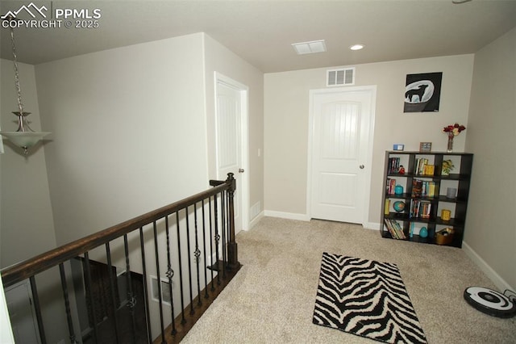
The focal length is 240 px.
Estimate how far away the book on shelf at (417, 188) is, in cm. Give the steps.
Edge pixels: (417, 179), (417, 197)
Actual size ≈ 23.5 cm
Size in pixels = 197 - 179 = 18 px
Distance from the camera = focal length × actual size / size in pixels = 240 × 23.5 / 18 = 313.3 cm
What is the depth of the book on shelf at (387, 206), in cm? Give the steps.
Edge pixels: (387, 199), (386, 215)
Actual size ≈ 22.4 cm
Size in pixels = √((387 - 386)² + (215 - 199)²) = 16 px
Distance from the camera = focal length × actual size / size in pixels = 240 × 22.4 / 16 = 336.0 cm
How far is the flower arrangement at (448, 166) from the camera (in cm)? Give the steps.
Edge pixels: (447, 159), (447, 175)
Actual size ≈ 21.1 cm
Size in pixels = 175 - 159 = 16 px
Distance from the camera = focal length × actual size / size in pixels = 240 × 21.1 / 16 = 316.5 cm
